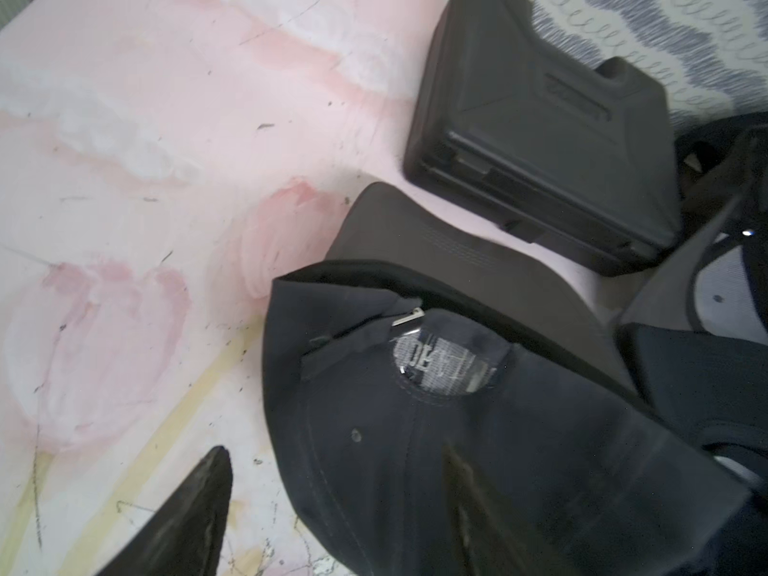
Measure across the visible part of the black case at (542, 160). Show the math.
True size ≈ 14.7 cm
Edge pixels: (506, 230), (590, 69)
Size in pixels = √((590 - 506)² + (230 - 69)²) = 182 px
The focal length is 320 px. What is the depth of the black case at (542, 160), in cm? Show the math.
Distance from the camera = focal length · true size / size in pixels = 320 · 14.7 / 182 = 25.8 cm
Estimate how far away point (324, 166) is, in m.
0.257
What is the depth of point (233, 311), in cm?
20.8
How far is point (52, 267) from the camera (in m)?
0.188
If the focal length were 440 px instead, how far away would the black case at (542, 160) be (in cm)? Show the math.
Distance from the camera = focal length · true size / size in pixels = 440 · 14.7 / 182 = 35.5 cm
